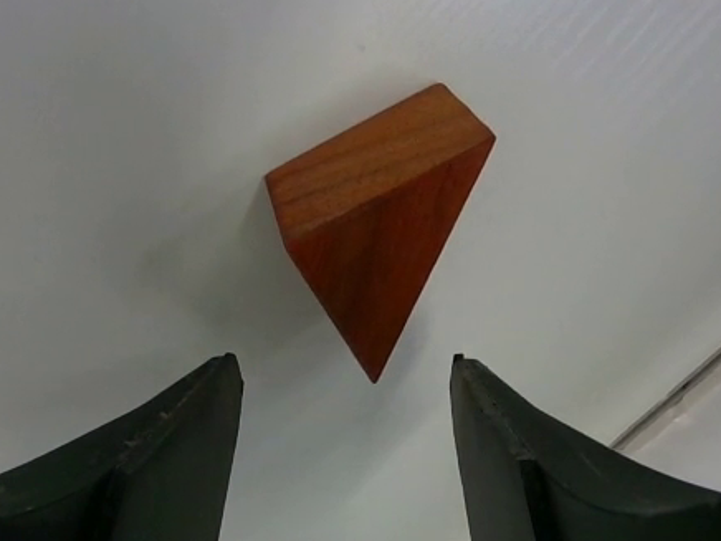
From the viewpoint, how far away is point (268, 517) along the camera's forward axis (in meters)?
0.20

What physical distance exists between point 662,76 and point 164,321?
0.13 meters

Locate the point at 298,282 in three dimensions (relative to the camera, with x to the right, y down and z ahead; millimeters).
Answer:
(-15, 3, 154)

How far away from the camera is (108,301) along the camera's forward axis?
0.473ft

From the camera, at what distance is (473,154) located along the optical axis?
11.2 centimetres

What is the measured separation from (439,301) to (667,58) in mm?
77

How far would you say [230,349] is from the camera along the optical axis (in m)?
0.16

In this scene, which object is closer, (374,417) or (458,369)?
(458,369)

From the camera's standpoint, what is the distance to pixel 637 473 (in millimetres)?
79

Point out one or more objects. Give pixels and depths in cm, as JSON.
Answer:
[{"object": "reddish-brown triangular wedge", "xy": [381, 225], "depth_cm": 11.6}]

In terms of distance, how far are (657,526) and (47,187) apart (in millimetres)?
121

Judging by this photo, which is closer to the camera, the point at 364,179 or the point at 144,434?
the point at 144,434

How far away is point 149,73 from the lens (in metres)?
0.12

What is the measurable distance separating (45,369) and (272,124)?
0.256 feet

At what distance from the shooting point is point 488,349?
183mm

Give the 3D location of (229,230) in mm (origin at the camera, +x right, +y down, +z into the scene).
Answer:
(-28, -9, 142)

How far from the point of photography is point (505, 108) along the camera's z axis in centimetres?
14.1
